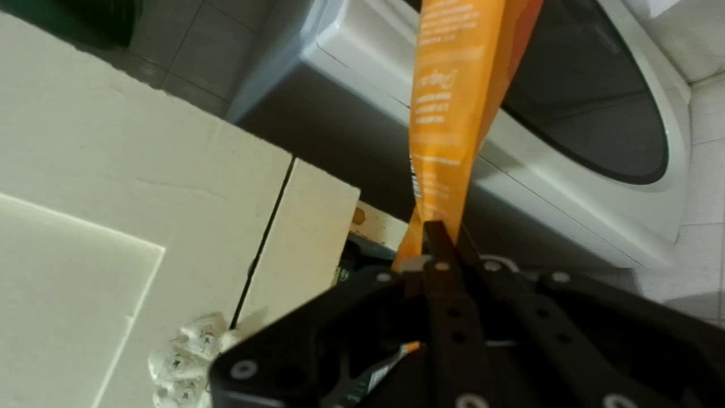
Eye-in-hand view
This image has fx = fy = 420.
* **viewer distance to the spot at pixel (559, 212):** 392 mm.
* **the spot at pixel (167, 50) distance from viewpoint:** 493 mm.
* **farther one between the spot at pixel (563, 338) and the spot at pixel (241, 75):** The spot at pixel (241, 75).
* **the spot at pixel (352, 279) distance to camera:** 121 mm.
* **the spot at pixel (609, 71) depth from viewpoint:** 417 mm.
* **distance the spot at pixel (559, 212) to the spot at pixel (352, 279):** 330 mm.
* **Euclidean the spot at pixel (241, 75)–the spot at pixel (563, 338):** 517 mm.
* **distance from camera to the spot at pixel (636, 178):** 419 mm.
